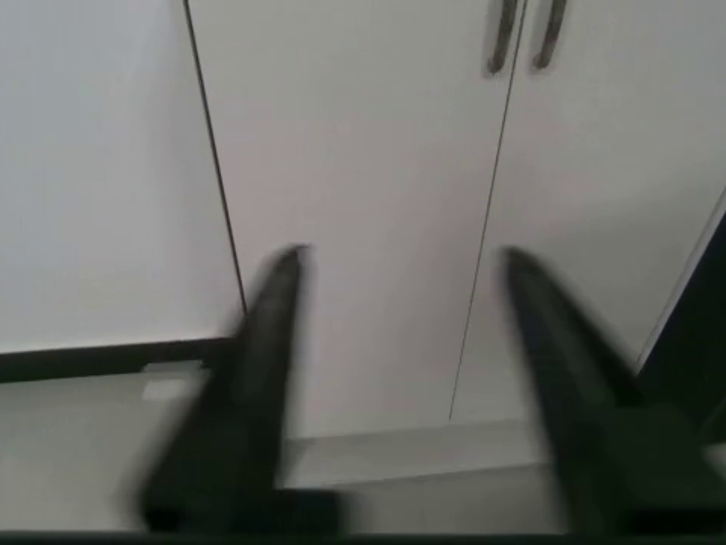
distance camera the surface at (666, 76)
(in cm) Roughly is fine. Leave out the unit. 29
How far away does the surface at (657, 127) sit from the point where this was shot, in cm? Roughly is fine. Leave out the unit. 30
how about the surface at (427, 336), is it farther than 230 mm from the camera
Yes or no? Yes.
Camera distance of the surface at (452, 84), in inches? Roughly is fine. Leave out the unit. 11
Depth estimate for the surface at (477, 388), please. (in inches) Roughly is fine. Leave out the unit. 18
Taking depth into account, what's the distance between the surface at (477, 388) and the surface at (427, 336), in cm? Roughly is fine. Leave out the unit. 9
